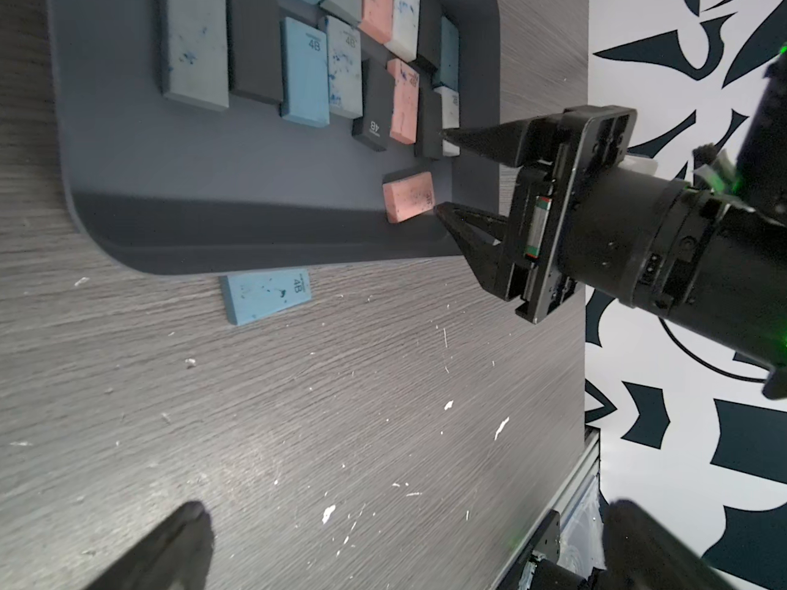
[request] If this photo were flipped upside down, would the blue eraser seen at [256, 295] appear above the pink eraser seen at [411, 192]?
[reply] Yes
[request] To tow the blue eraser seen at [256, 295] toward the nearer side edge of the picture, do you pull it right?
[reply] No
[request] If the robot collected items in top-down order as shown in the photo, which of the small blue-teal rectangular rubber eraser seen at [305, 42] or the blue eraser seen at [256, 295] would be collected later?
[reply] The blue eraser
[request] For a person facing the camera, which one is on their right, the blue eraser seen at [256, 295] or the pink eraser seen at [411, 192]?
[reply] The blue eraser
